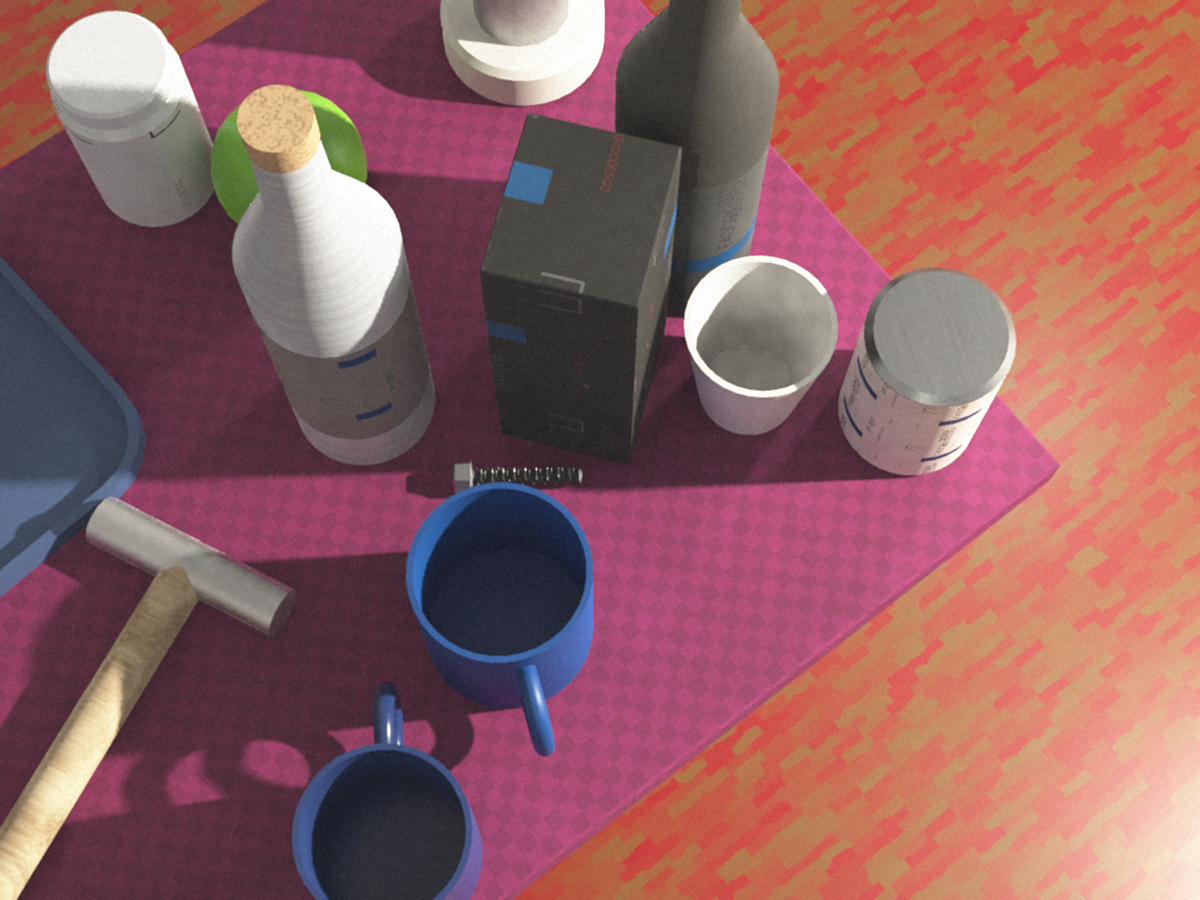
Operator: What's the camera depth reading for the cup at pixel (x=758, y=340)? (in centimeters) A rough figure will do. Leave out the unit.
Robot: 101
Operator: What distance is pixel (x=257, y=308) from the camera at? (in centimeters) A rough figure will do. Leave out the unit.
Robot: 82
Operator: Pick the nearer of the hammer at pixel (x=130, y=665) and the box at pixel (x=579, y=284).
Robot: box
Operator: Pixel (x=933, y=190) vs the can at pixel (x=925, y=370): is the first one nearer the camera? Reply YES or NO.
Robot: NO
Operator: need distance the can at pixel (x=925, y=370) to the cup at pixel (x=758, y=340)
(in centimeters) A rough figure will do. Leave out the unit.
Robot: 14
